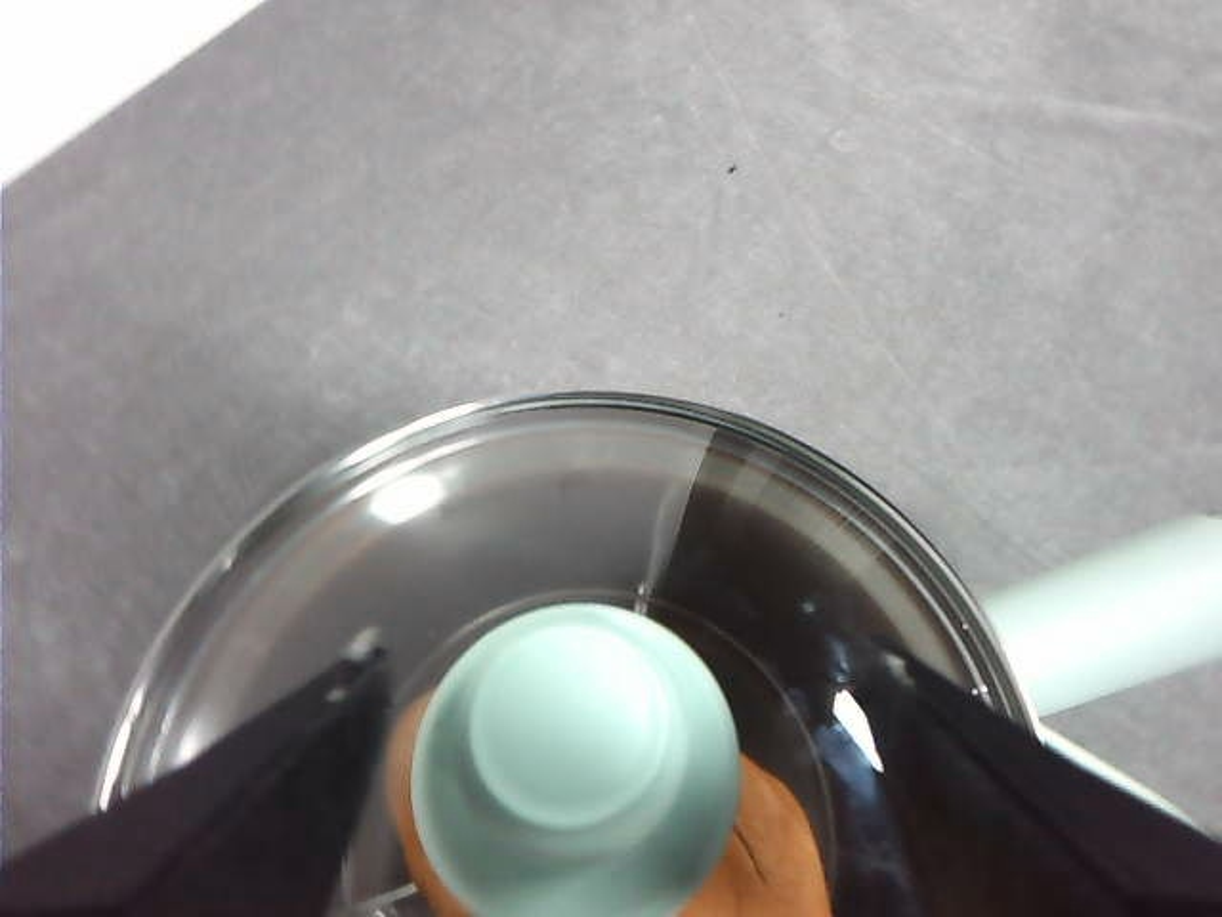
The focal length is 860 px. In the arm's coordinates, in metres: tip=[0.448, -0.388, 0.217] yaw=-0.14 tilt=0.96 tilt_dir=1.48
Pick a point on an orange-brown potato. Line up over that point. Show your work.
Orange-brown potato: at (770, 854)
Going straight down, the gripper lands at: (632, 667)
Offset right in the image ≈ 0.021 m
Offset up in the image ≈ -0.017 m
Image right, in the arm's axes = (cos(yaw), sin(yaw)) = (cos(-0.14), sin(-0.14)) = (0.990, -0.140)
Image up, in the arm's axes = (-sin(yaw), cos(yaw)) = (0.140, 0.990)
Move = offset right × image right + offset up × image up = 0.021 × (0.990, -0.140) + (-0.017) × (0.140, 0.990) = (0.018, -0.020) m
Target = tip + move = (0.448, -0.388) + (0.018, -0.020) = (0.466, -0.408) m
Distance to move = √(0.018² + (-0.020)²) = 0.027 m
Already lined up (within 0.02 m)? 0.027 ≥ 0.02, so no
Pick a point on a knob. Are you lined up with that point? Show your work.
Knob: at (571, 755)
Going straight down, the gripper lands at: (632, 667)
Offset right in the image ≈ -0.007 m
Offset up in the image ≈ -0.015 m
Image right, in the arm's axes = (cos(yaw), sin(yaw)) = (cos(-0.14), sin(-0.14)) = (0.990, -0.140)
Image up, in the arm's axes = (-sin(yaw), cos(yaw)) = (0.140, 0.990)
Move = offset right × image right + offset up × image up = -0.007 × (0.990, -0.140) + (-0.015) × (0.140, 0.990) = (-0.009, -0.014) m
Target = tip + move = (0.448, -0.388) + (-0.009, -0.014) = (0.439, -0.402) m
Distance to move = √((-0.009)² + (-0.014)²) = 0.017 m
Lined up (within 0.02 m)? 0.017 < 0.02, so yes
